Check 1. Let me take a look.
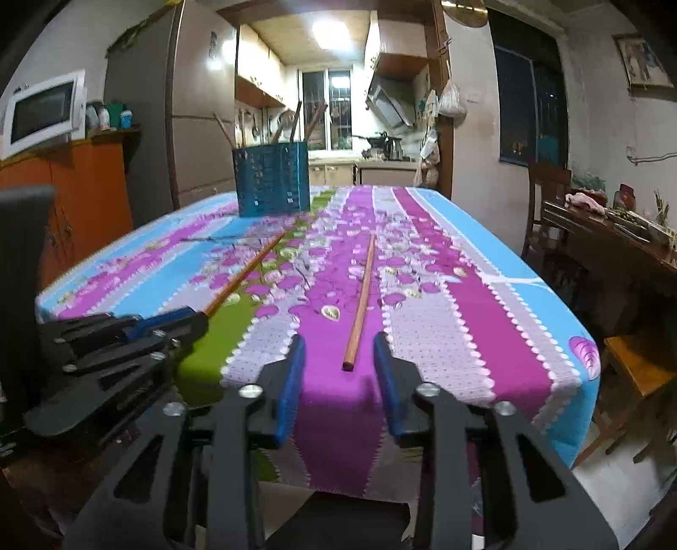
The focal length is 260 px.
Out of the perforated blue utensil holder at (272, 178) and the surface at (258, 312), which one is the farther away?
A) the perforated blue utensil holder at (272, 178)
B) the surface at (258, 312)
A
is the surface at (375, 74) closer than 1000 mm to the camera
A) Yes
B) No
B
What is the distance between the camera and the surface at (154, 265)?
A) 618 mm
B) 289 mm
B
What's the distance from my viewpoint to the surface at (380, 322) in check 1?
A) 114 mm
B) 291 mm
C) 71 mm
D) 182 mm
D
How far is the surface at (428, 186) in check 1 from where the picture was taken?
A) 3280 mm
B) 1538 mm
B
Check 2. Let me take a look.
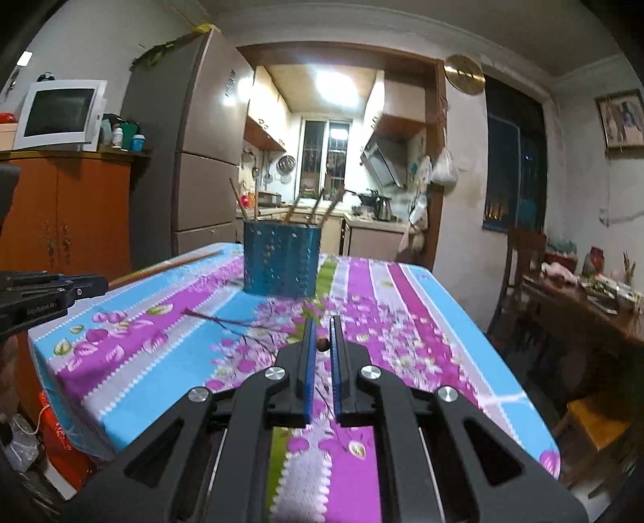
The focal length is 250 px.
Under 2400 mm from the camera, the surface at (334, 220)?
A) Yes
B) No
B
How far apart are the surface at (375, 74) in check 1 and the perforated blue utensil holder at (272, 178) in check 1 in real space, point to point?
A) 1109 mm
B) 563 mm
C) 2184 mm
C
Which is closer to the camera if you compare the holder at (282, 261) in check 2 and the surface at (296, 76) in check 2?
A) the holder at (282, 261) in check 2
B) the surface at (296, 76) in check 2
A
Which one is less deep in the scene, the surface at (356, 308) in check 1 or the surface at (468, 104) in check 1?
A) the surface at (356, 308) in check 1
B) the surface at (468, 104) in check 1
A
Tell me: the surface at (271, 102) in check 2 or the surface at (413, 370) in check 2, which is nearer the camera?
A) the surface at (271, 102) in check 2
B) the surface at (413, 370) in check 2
B
